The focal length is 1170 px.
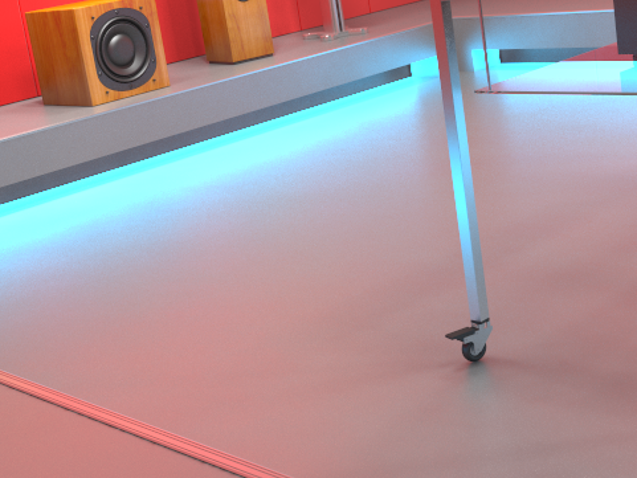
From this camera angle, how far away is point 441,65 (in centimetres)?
199

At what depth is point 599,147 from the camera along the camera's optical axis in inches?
140

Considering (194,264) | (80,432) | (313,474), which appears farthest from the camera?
(194,264)

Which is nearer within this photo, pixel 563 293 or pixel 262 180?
pixel 563 293

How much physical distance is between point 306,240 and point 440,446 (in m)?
1.28

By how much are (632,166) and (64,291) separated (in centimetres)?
159

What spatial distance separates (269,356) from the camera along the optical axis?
7.57 feet

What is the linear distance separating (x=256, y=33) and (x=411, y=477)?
3.36 metres

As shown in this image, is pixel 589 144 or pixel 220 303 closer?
pixel 220 303

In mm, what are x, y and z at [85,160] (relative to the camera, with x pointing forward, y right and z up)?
(4059, -809, 272)

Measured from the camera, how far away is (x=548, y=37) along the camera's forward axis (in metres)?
4.96

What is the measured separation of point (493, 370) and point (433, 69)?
11.2ft

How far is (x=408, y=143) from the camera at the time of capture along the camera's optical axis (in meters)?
4.02

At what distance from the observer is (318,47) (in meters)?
4.99

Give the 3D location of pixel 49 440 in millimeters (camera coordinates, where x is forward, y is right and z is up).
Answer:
(1461, -332, -248)

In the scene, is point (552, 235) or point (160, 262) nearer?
point (552, 235)

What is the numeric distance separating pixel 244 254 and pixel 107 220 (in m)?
0.75

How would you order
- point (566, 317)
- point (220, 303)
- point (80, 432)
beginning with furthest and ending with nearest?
1. point (220, 303)
2. point (566, 317)
3. point (80, 432)

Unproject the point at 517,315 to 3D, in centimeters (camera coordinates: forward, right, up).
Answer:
(232, 39, -15)

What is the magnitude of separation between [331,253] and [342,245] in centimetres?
6

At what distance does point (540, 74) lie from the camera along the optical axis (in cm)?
211

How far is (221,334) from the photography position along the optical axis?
2472 mm

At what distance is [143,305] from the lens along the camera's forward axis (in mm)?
2743
